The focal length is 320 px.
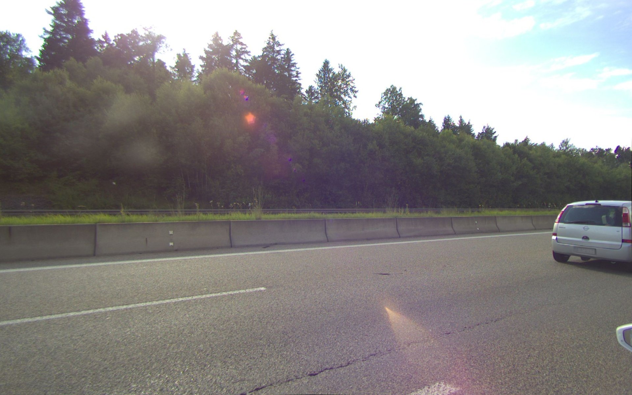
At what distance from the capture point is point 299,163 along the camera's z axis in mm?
32383

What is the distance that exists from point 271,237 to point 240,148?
2132 centimetres

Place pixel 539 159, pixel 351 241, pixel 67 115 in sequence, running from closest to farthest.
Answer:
pixel 351 241 < pixel 67 115 < pixel 539 159

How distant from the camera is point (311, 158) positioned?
3486 centimetres

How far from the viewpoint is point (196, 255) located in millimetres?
8371

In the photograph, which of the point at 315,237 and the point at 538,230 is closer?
the point at 538,230

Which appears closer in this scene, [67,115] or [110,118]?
[110,118]

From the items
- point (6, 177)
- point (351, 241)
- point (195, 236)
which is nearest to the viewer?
point (195, 236)

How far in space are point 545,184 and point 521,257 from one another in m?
64.2

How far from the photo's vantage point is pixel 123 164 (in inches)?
1203

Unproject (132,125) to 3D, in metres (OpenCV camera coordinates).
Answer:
(-15.47, -5.90, 26.92)

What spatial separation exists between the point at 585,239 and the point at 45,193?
33154mm

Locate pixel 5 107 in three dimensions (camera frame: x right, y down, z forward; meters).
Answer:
(-28.61, -8.13, 29.59)

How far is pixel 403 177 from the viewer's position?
42.6 metres

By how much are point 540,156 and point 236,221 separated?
68.6 m

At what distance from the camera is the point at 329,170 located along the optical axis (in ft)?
116

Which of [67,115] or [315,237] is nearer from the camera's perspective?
[315,237]

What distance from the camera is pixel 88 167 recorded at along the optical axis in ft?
97.2

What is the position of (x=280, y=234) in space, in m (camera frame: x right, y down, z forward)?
(-1.30, 1.13, 11.01)

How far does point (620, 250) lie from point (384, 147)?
1409 inches

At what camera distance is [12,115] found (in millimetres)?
26743

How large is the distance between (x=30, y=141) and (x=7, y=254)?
84.9 feet

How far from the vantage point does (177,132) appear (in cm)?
2833
